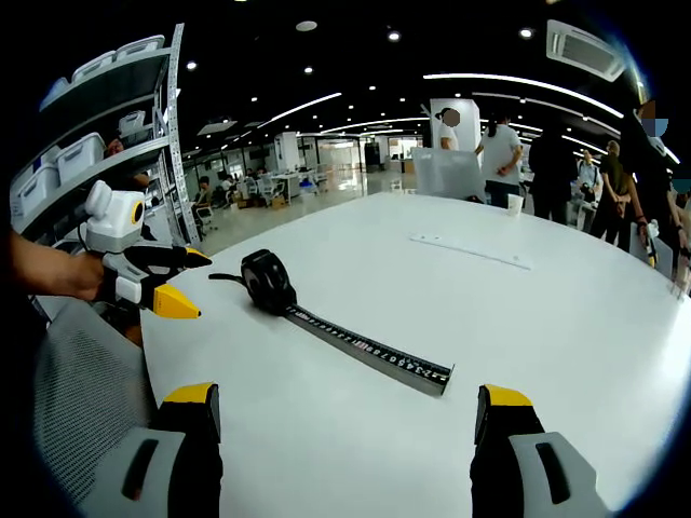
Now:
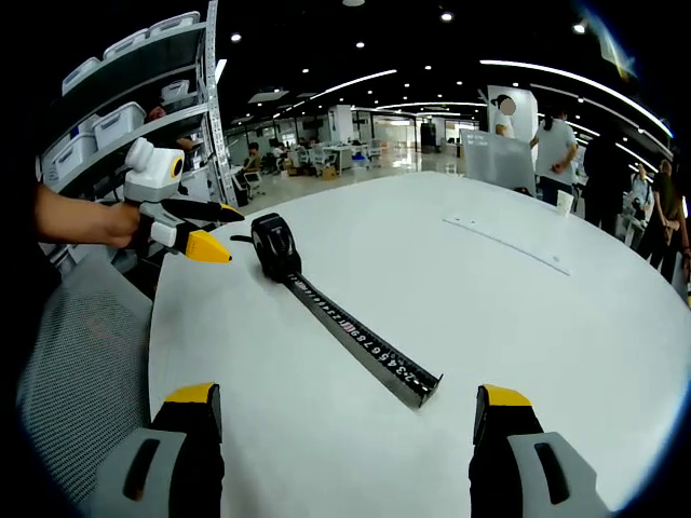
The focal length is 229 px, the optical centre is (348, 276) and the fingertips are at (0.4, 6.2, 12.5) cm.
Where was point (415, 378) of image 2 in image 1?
[432, 373]
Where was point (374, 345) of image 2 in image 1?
[389, 356]
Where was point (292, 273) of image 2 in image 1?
[289, 306]
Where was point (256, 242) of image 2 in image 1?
[249, 279]
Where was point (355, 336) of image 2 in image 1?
[371, 351]
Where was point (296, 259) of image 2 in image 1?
[291, 292]
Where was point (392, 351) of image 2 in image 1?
[406, 356]
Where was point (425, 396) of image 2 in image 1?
[446, 384]
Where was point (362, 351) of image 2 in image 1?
[380, 362]
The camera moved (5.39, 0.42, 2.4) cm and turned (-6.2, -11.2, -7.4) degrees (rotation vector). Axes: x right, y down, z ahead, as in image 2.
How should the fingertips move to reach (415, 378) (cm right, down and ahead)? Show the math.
In image 1: (432, 373)
Lens distortion: too large to triangulate
Estimated depth ≈ 16.1 cm
Right of the camera ≈ 5.3 cm
Down from the camera ≈ 8.0 cm
From the fingertips = (right, down, depth) − fingertips = (5.3, 8.0, 16.1) − (0.4, 6.2, 12.5) = (4.9, 1.8, 3.6) cm
Between the fingers? no
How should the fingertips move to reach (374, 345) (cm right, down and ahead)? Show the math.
In image 1: (389, 356)
Lens distortion: small
Without the rotation = (389, 356) rotated by (6.2, 11.2, 7.4) degrees = (426, 340)
Disparity in x = 426 − 374 = 52 px
Pixels from centre = 426 − 348 = 78 px
Depth = (focal length × move right − pixels from centre × move ahead) ÷ disparity = (229 × 5.39 − 78 × 2.4) ÷ 52 = (1234.31 − 187.2) ÷ 52 = 1047.11 ÷ 52 = 20.1 cm
Right of the camera ≈ 2.3 cm
Down from the camera ≈ 6.3 cm
From the fingertips = (right, down, depth) − fingertips = (2.3, 6.3, 20.1) − (0.4, 6.2, 12.5) = (1.9, 0.1, 7.6) cm
Between the fingers? no
